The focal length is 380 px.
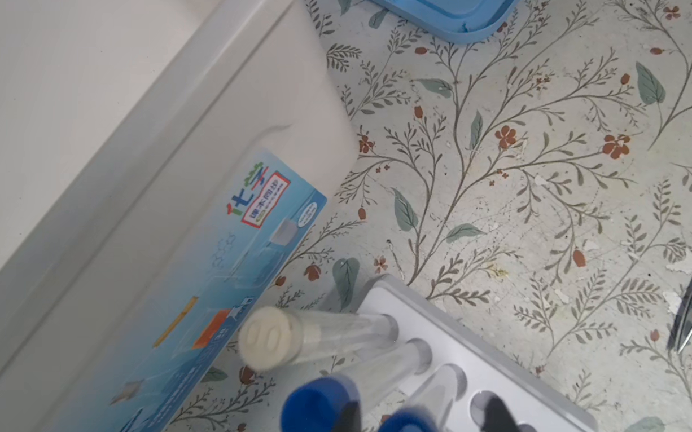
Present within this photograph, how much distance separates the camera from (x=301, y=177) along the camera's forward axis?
0.23m

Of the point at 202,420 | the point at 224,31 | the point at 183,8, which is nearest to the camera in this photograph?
the point at 224,31

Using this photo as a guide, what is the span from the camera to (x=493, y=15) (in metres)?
0.28

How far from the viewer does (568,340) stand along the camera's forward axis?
0.22 metres

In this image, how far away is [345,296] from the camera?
272 millimetres

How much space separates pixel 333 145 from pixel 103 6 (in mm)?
195

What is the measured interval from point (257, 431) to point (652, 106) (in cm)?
34.1

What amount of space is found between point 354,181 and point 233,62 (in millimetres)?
168

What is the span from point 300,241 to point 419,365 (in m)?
0.13

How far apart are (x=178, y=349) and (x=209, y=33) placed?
163mm

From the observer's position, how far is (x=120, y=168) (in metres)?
0.12

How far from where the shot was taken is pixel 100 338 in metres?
0.17

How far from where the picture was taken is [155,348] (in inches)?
8.18

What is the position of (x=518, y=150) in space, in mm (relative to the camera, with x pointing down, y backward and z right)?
(-44, -253, 124)

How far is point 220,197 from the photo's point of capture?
179 mm

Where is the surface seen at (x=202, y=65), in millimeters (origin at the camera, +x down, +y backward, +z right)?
(-42, -123, -41)

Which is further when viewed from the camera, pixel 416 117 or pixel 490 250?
pixel 416 117

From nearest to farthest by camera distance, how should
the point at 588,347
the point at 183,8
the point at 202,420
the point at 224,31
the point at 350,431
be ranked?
the point at 350,431 < the point at 224,31 < the point at 588,347 < the point at 202,420 < the point at 183,8

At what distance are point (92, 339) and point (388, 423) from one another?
5.06 inches

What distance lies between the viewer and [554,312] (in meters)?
0.22

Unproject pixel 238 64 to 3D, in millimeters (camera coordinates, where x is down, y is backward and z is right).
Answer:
(-45, -128, -32)

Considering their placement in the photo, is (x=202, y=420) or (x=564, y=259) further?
(x=202, y=420)

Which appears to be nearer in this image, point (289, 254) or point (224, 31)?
point (224, 31)
